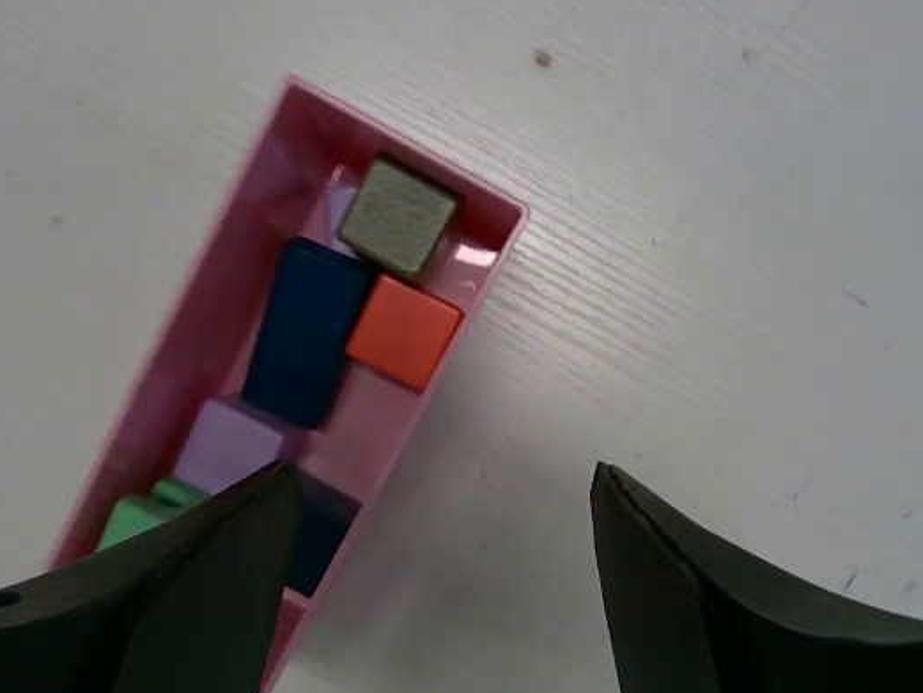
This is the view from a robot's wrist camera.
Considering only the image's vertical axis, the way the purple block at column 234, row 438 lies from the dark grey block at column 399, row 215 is down.
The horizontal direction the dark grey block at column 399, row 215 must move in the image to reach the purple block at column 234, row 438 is left.
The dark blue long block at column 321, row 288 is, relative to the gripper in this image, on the left.
